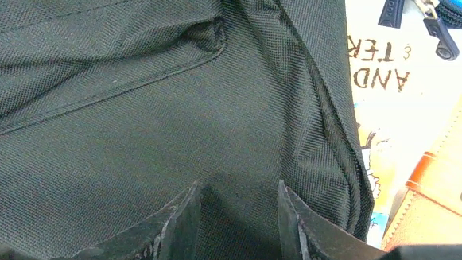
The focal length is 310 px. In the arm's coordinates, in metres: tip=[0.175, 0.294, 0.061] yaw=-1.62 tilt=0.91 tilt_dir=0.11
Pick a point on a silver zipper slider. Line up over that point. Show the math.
Silver zipper slider: pixel (448, 49)
Going straight down, the gripper lands at: (241, 194)
Offset right in the image ≈ 0.106 m
Offset up in the image ≈ 0.074 m
Image right, in the arm's axes = (cos(yaw), sin(yaw)) = (cos(-1.62), sin(-1.62)) = (-0.049, -0.999)
Image up, in the arm's axes = (-sin(yaw), cos(yaw)) = (0.999, -0.049)
Move = offset right * image right + offset up * image up = 0.106 * (-0.049, -0.999) + 0.074 * (0.999, -0.049) = (0.069, -0.110) m
Target = tip + move = (0.175, 0.294) + (0.069, -0.110) = (0.244, 0.184) m
Length of the move = sqrt(0.069^2 + (-0.110)^2) = 0.130 m
Already lined up (within 0.02 m)? 0.130 >= 0.02, so no
